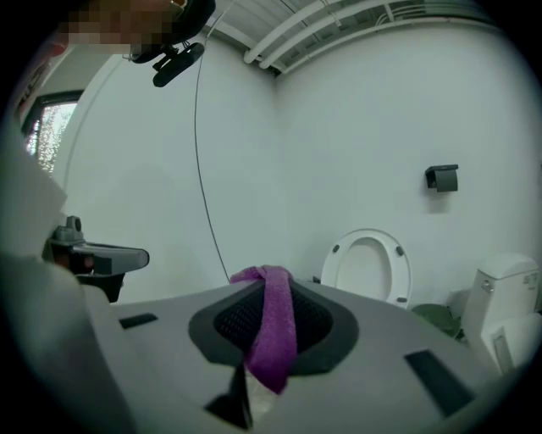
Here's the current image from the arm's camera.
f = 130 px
In the actual world, pixel <379, 164> is how far from pixel <357, 116>? Answer: 38.7cm.
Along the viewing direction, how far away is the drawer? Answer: I can't tell, because I don't see any drawer.
Checking: how far is pixel <237, 207> from my camera right now? Answer: 79.1cm.
Point to the raised seat. Answer: <367, 268>
